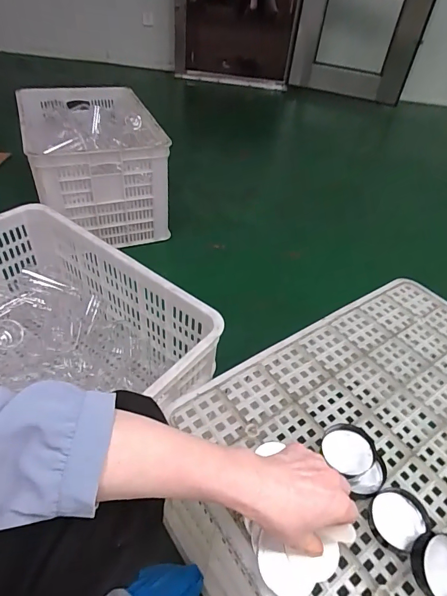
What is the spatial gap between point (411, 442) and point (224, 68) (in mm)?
2473

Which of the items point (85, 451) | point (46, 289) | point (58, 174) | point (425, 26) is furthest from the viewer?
point (425, 26)

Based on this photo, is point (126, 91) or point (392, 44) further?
point (392, 44)

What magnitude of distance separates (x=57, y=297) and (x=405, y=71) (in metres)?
2.47

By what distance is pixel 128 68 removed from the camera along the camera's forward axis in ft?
7.90

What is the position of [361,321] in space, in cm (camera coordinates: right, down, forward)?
(24.7, 4.1, 68.8)

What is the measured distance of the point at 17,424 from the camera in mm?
306

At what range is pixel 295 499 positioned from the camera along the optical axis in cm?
34.6

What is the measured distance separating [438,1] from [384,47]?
1.041 feet

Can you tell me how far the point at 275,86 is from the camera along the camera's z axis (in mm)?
2468

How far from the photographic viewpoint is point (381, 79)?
2.28 metres

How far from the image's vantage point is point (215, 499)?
1.085 feet

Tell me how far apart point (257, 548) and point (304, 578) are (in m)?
0.06

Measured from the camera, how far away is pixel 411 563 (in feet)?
1.33

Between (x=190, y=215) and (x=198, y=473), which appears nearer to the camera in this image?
(x=198, y=473)

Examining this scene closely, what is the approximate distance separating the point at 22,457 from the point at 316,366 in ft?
1.40

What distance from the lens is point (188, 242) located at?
1344mm

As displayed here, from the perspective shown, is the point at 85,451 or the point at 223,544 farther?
the point at 223,544

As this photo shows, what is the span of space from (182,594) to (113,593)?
195mm

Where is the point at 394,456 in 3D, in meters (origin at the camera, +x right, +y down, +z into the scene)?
(0.228, 0.211, 0.510)

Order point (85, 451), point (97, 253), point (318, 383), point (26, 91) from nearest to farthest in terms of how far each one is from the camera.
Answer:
point (85, 451), point (318, 383), point (97, 253), point (26, 91)

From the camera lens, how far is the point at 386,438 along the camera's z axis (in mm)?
527

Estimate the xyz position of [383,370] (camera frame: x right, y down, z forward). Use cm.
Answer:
(25.4, 11.5, 61.0)
